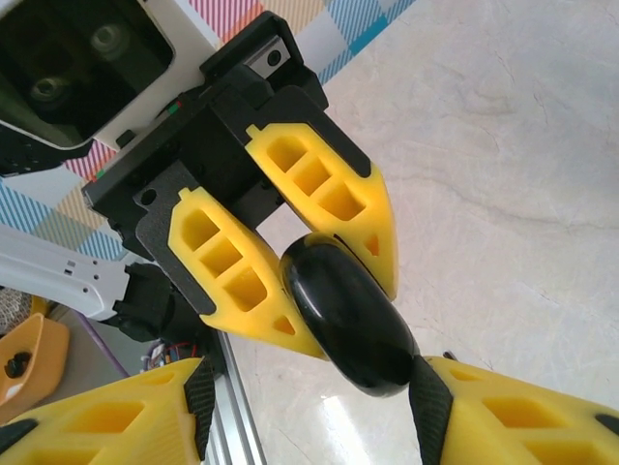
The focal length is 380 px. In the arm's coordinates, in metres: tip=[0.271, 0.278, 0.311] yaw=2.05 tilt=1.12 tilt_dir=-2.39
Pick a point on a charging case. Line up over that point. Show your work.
Charging case: at (349, 313)
Spot straight below the gripper: (494, 450)
Error right in the picture ≈ 0.016 m (measured parallel to the ground, though from here the point appears left of the landing spot)
Error up in the picture ≈ 0.011 m
Picture right, in the arm's axes = (cos(yaw), sin(yaw)) = (cos(2.05), sin(2.05)) = (-0.461, 0.887)
Picture up, in the arm's axes = (-sin(yaw), cos(yaw)) = (-0.887, -0.461)
Move = error right × picture right + error up × picture up = 0.016 × (-0.461, 0.887) + 0.011 × (-0.887, -0.461) = (-0.017, 0.009) m
Goal = tip + move = (0.271, 0.278) + (-0.017, 0.009) = (0.254, 0.287) m
Distance to move = √((-0.017)² + 0.009²) = 0.019 m
Lined up before the move (within 0.02 m)? 0.019 < 0.02, so yes
